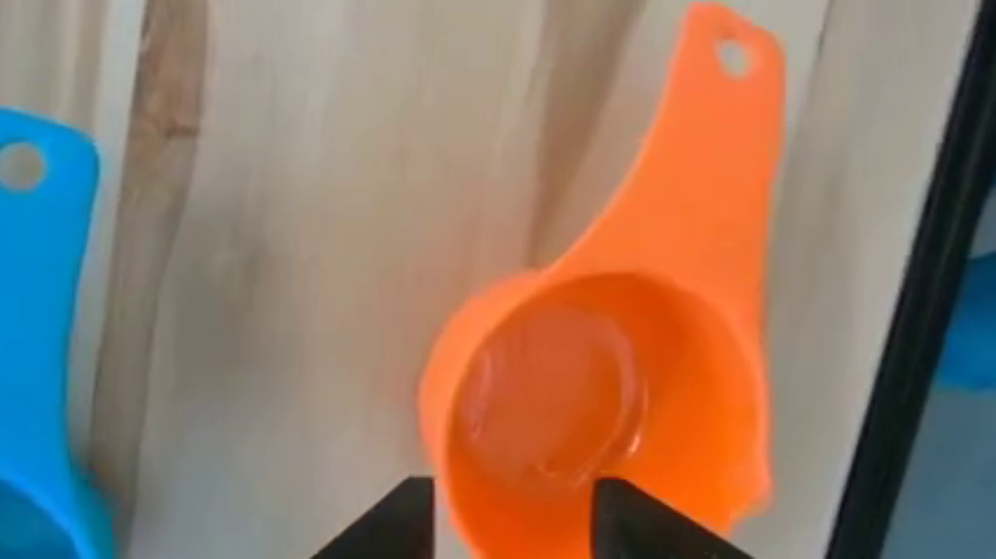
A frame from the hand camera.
Query: If a cursor that belongs on the orange cup near column 602, row 412 sat on the black frame rail near column 929, row 356 instead, which way would it be off, left or right?
Result: Right.
Query: If the gripper were lined up over the orange cup near column 602, row 412 but meant to reach the black frame rail near column 929, row 356, which way should it shift in the image, right or left?
Result: Right.
